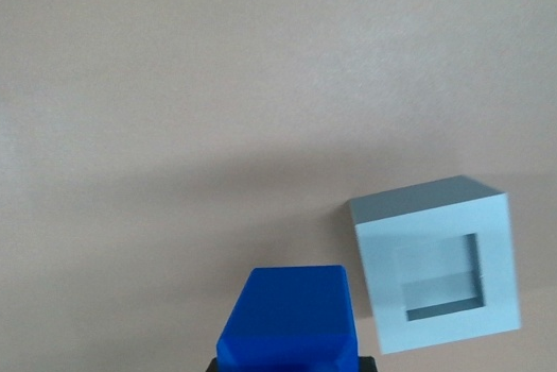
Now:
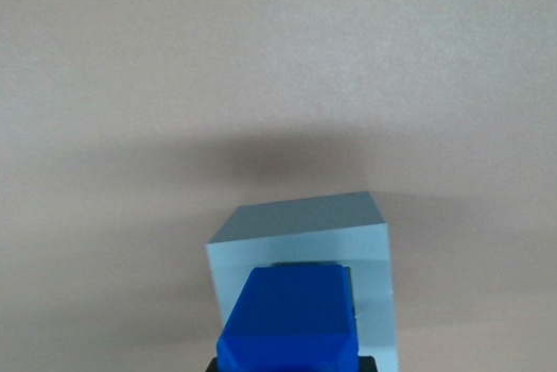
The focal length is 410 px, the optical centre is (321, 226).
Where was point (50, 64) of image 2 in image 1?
[184, 92]
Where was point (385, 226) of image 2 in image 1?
[504, 198]
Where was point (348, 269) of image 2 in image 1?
[474, 237]
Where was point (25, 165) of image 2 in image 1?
[163, 180]
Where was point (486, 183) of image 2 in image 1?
out of view
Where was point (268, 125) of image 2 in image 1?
[372, 126]
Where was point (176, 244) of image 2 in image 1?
[294, 238]
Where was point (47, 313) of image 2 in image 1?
[181, 309]
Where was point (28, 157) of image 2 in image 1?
[165, 173]
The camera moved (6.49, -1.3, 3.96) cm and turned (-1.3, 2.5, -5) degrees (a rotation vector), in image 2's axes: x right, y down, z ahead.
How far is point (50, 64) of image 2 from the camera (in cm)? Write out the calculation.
Match in image 1: (184, 92)
Lens distortion: small
Corrected for the turn = (184, 92) rotated by (1.3, -2.5, 5) degrees = (176, 67)
Parallax in x = 176 - 50 = 126 px
Pixels from centre = 176 - 321 = -145 px
Depth = (focal length · move right - pixels from centre · move ahead) / parallax = (410 · 6.49 - (-145) · 3.96) / 126 = (2660.9 - (-574.2)) / 126 = 3235.1 / 126 = 25.7 cm
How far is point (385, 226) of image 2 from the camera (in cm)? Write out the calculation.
Match in image 1: (504, 198)
Lens distortion: small
Corrected for the turn = (504, 198) rotated by (1.3, -2.5, 5) degrees = (485, 204)
Parallax in x = 485 - 385 = 100 px
Pixels from centre = 485 - 321 = 164 px
Depth = (focal length · move right - pixels from centre · move ahead) / parallax = (410 · 6.49 - 164 · 3.96) / 100 = (2660.9 - 649.44) / 100 = 2011.46 / 100 = 20.1 cm
